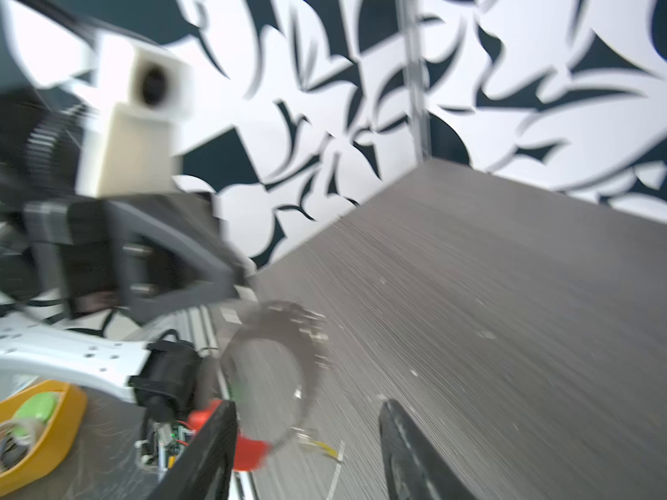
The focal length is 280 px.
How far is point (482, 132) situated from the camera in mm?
700

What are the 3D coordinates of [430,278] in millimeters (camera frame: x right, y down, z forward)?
(172, 50, 528)

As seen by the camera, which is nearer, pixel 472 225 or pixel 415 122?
pixel 472 225

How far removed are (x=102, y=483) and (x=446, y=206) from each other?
2.615 ft

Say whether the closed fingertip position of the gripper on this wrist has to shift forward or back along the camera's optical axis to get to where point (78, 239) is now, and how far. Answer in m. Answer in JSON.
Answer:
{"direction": "forward", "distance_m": 0.036}

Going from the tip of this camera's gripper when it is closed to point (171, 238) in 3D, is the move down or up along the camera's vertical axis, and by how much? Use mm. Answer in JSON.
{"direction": "up", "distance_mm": 56}

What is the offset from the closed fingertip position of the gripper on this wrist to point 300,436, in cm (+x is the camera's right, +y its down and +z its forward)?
(-3.8, 19.5, 29.8)

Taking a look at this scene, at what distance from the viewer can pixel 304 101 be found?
647 mm

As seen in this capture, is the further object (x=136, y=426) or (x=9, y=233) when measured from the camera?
(x=136, y=426)

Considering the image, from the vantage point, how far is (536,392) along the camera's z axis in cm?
36.4

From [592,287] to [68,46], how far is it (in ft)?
2.85

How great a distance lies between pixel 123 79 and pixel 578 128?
2.272 ft

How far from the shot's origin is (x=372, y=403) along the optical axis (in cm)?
40.0

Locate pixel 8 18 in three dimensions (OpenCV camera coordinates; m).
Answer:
(-0.471, -0.317, 0.369)

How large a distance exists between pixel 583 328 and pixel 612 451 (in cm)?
13.9

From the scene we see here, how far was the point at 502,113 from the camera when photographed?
64.1cm

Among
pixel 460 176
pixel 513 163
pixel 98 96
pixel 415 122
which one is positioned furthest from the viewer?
pixel 415 122

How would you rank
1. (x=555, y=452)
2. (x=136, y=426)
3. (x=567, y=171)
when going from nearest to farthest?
(x=555, y=452), (x=136, y=426), (x=567, y=171)

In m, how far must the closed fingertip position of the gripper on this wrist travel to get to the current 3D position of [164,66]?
0.17

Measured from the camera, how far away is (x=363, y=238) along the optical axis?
2.167 feet

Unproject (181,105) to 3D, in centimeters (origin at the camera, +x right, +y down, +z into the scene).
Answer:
(-8.5, -7.6, 15.0)

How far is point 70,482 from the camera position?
42.0 centimetres

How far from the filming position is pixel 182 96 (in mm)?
149

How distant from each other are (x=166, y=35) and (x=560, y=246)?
2.477 ft

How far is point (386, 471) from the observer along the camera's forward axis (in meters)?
0.09

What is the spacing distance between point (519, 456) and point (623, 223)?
41.3cm

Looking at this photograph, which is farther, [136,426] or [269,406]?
[136,426]
